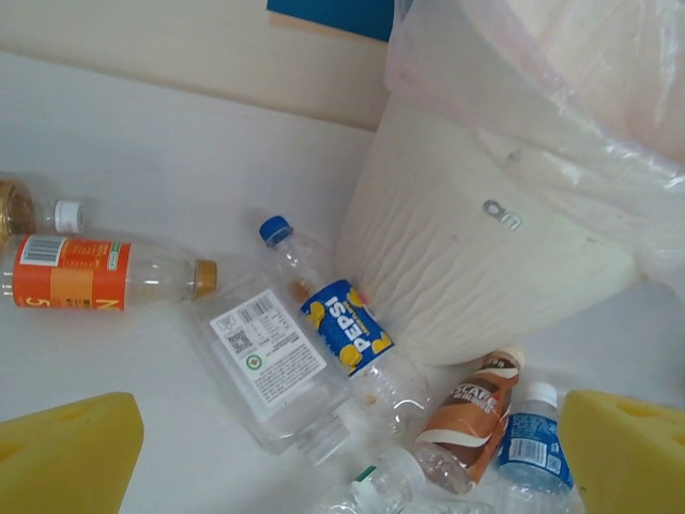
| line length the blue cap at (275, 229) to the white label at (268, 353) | 5 in |
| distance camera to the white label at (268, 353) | 13 in |
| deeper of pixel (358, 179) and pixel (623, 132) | pixel (358, 179) |
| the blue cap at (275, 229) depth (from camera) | 16 in |
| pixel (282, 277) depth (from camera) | 16 in |
